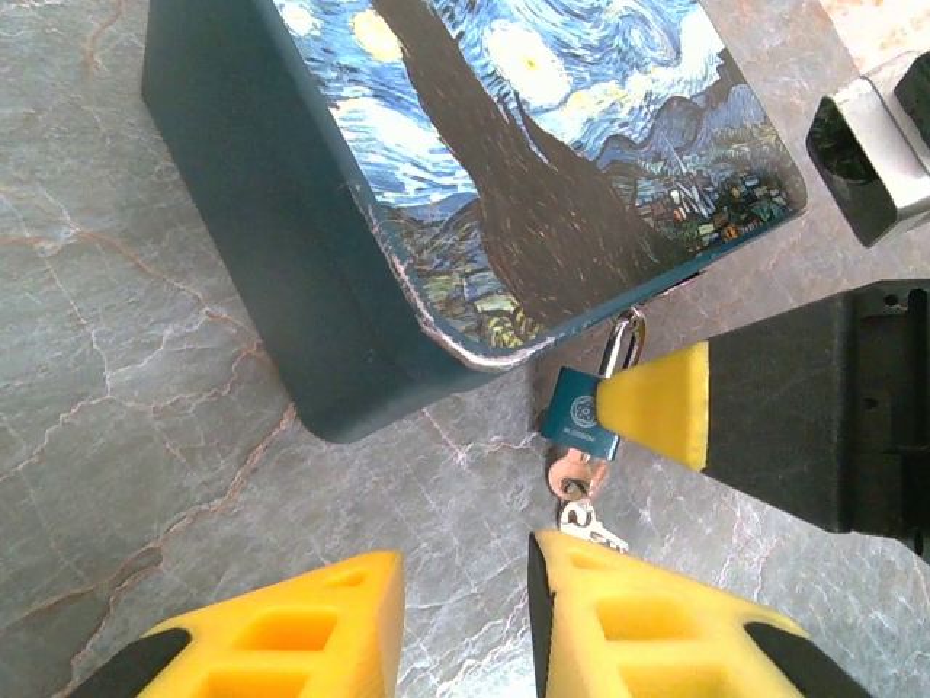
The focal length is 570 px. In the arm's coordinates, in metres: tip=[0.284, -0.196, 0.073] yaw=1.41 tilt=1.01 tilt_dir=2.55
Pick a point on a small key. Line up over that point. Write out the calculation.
Small key: pixel (579, 522)
Going straight down, the gripper lands at: (329, 580)
Offset right in the picture ≈ 0.084 m
Offset up in the picture ≈ 0.019 m
Picture right, in the arm's axes = (cos(yaw), sin(yaw)) = (cos(1.41), sin(1.41)) = (0.160, 0.987)
Picture up, in the arm's axes = (-sin(yaw), cos(yaw)) = (-0.987, 0.160)
Move = offset right × picture right + offset up × picture up = 0.084 × (0.160, 0.987) + 0.019 × (-0.987, 0.160) = (-0.005, 0.086) m
Goal = tip + move = (0.284, -0.196) + (-0.005, 0.086) = (0.279, -0.110) m
Length of the move = √((-0.005)² + 0.086²) = 0.086 m
Already lined up (within 0.02 m)? 0.086 ≥ 0.02, so no
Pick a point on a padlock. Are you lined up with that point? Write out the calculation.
Padlock: pixel (570, 425)
Going straight down, the gripper lands at: (329, 580)
Offset right in the picture ≈ 0.070 m
Offset up in the picture ≈ 0.047 m
Picture right, in the arm's axes = (cos(yaw), sin(yaw)) = (cos(1.41), sin(1.41)) = (0.160, 0.987)
Picture up, in the arm's axes = (-sin(yaw), cos(yaw)) = (-0.987, 0.160)
Move = offset right × picture right + offset up × picture up = 0.070 × (0.160, 0.987) + 0.047 × (-0.987, 0.160) = (-0.035, 0.077) m
Goal = tip + move = (0.284, -0.196) + (-0.035, 0.077) = (0.249, -0.119) m
Length of the move = √((-0.035)² + 0.077²) = 0.085 m
Lined up (within 0.02 m)? 0.085 ≥ 0.02, so no
